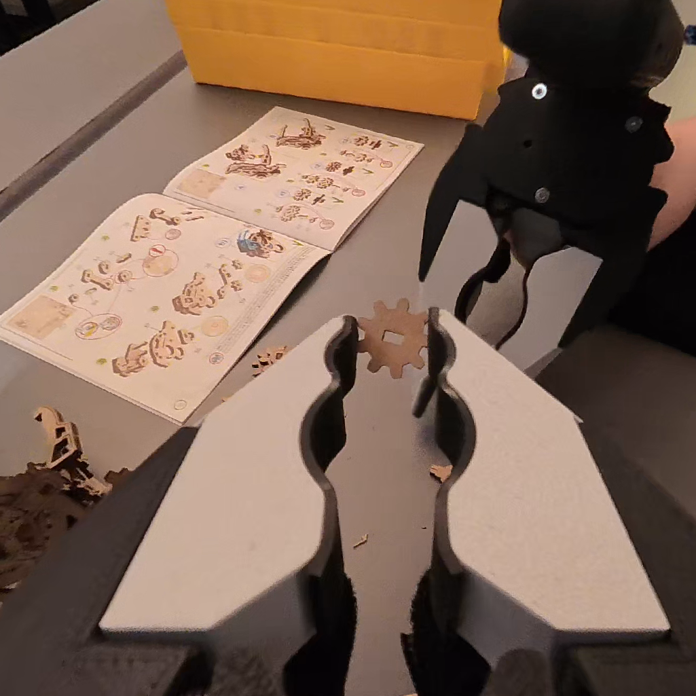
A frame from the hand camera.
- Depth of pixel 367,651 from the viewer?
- 21 cm
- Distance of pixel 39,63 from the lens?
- 57 cm
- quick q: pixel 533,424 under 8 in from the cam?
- Yes
